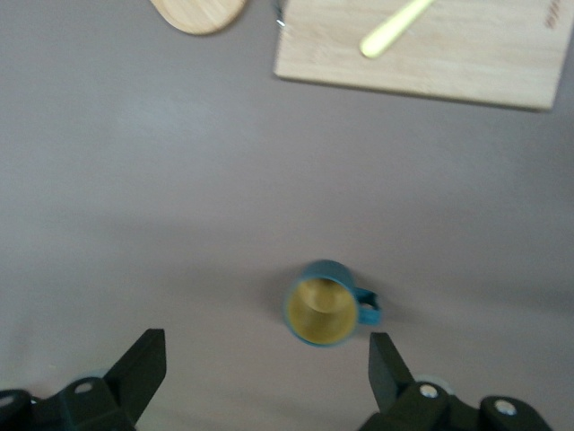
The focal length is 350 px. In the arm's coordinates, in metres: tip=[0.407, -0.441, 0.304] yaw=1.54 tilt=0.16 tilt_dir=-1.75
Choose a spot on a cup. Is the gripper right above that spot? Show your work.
Cup: at (326, 305)
Where the gripper would land: (319, 250)
Error right in the image ~ 0.010 m
Error up in the image ~ -0.064 m
Image right, in the arm's axes = (cos(yaw), sin(yaw)) = (cos(1.54), sin(1.54)) = (0.031, 1.000)
Image up, in the arm's axes = (-sin(yaw), cos(yaw)) = (-1.000, 0.031)
Move = error right * image right + error up * image up = 0.010 * (0.031, 1.000) + (-0.064) * (-1.000, 0.031) = (0.064, 0.008) m
New position = tip + move = (0.407, -0.441) + (0.064, 0.008) = (0.471, -0.433) m
Distance to move = sqrt(0.064**2 + 0.008**2) = 0.064 m
Lined up (within 0.02 m)? 0.064 >= 0.02, so no
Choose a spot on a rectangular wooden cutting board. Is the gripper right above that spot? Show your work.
Rectangular wooden cutting board: at (485, 51)
Where the gripper would land: (319, 250)
Error right in the image ~ 0.198 m
Error up in the image ~ 0.237 m
Image right, in the arm's axes = (cos(yaw), sin(yaw)) = (cos(1.54), sin(1.54)) = (0.031, 1.000)
Image up, in the arm's axes = (-sin(yaw), cos(yaw)) = (-1.000, 0.031)
Move = error right * image right + error up * image up = 0.198 * (0.031, 1.000) + 0.237 * (-1.000, 0.031) = (-0.231, 0.205) m
New position = tip + move = (0.407, -0.441) + (-0.231, 0.205) = (0.176, -0.236) m
Distance to move = sqrt((-0.231)**2 + 0.205**2) = 0.309 m
Lined up (within 0.02 m)? 0.309 >= 0.02, so no
